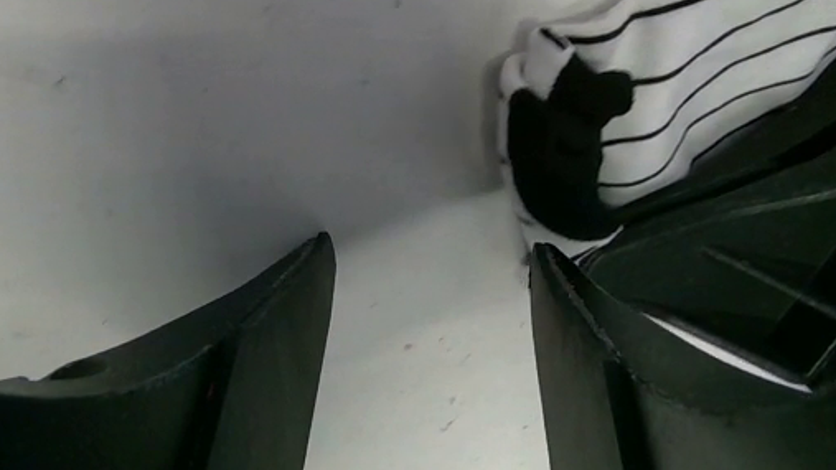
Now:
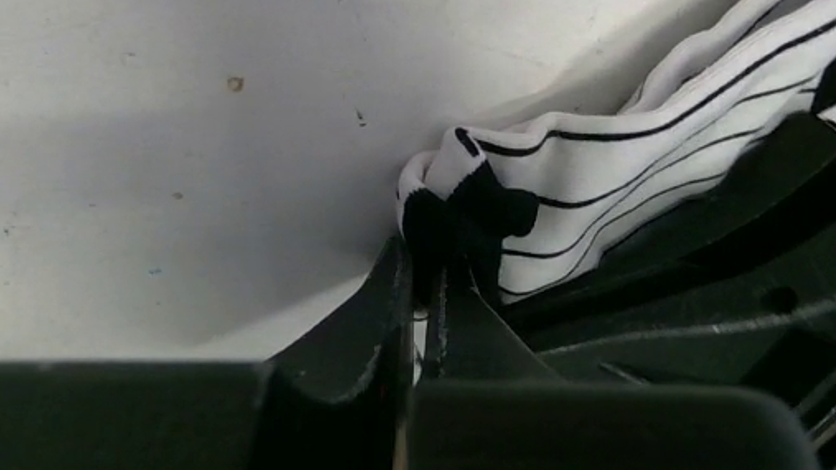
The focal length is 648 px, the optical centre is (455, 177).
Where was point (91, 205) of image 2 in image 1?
out of view
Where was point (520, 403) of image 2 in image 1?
on the gripper
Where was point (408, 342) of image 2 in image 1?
on the gripper
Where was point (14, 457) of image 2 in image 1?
on the gripper
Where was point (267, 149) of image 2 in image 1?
out of view
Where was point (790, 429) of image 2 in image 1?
on the gripper
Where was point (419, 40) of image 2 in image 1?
out of view
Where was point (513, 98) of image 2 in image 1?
out of view
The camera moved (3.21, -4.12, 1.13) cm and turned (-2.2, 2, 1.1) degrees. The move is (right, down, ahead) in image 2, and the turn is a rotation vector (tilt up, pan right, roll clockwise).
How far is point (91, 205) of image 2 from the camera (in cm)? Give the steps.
Same point in image 1: out of view, so can't triangulate
Depth by eye ≈ 10.4 cm
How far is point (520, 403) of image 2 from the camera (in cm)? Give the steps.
Same point in image 1: it moves with the camera, so can't triangulate
Depth by eye ≈ 3.2 cm
